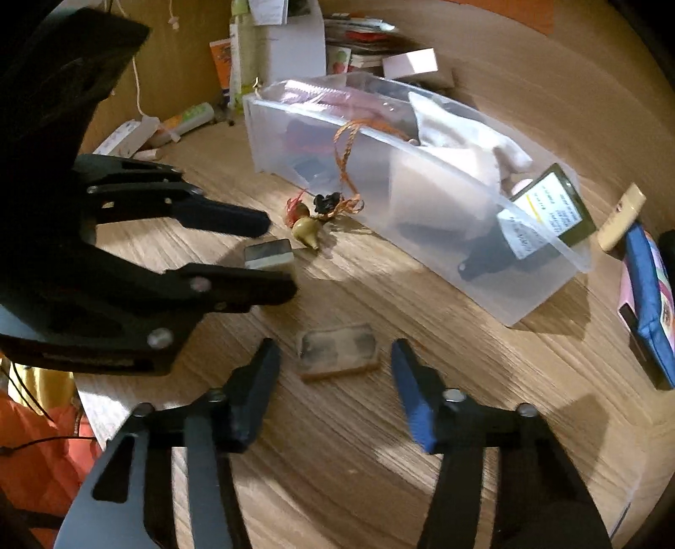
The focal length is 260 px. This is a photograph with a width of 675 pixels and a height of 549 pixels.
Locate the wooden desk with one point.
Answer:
(346, 456)

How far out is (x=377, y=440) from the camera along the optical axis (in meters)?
0.105

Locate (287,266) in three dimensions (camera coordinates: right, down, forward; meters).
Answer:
(-0.022, -0.007, 0.124)

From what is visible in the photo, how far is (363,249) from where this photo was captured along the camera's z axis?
172mm

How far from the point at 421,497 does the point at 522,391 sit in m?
0.084

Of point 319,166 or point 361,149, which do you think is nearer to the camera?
point 361,149

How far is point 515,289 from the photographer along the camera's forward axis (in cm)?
11.9

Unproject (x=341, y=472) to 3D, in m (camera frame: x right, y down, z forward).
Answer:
(0.004, 0.087, 0.096)

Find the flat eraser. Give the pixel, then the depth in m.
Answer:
(338, 351), 0.121 m

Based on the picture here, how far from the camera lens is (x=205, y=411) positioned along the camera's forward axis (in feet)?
0.213

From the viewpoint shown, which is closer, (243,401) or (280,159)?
(243,401)

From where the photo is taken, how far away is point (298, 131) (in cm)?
15.7

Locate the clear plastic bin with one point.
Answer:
[422, 220]

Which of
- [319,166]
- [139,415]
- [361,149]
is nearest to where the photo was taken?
[139,415]

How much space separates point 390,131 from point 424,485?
0.233 m

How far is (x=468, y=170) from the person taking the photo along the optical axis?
128mm

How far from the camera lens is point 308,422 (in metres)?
0.110

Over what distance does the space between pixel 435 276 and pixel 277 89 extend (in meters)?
0.195

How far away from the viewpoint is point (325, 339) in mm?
124

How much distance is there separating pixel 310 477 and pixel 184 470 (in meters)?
0.064
